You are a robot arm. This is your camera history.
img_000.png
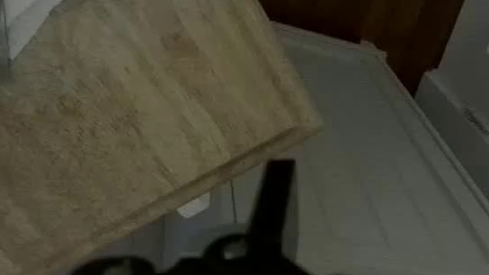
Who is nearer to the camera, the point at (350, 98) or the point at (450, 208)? point at (450, 208)
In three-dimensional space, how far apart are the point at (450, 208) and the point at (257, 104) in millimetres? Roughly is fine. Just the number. 487
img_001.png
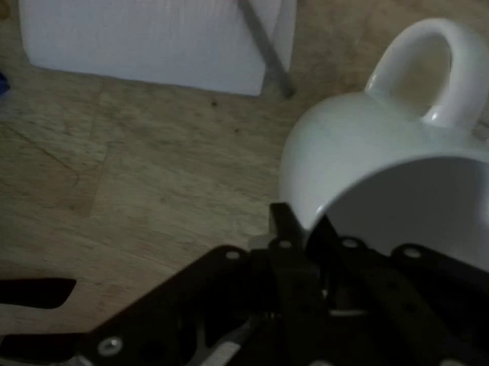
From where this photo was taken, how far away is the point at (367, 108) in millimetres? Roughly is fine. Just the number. 149
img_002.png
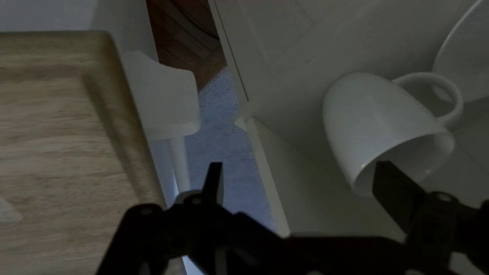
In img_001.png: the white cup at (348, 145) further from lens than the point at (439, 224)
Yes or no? No.
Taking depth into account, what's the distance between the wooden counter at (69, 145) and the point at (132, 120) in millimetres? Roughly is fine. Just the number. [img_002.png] 49
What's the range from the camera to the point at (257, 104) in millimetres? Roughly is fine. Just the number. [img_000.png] 455
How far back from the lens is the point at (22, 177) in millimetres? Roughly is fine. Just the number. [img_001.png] 260
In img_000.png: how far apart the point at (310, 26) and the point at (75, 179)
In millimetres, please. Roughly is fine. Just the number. 1015
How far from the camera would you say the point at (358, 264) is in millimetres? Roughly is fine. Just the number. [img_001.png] 112
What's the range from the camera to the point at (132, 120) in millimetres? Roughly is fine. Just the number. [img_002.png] 205
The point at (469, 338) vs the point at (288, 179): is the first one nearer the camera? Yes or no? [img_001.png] Yes.
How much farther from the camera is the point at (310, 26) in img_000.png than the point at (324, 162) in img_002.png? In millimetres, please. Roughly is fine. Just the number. 1024
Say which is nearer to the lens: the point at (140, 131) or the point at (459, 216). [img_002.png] point at (459, 216)
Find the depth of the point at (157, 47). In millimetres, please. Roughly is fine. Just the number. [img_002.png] 1085
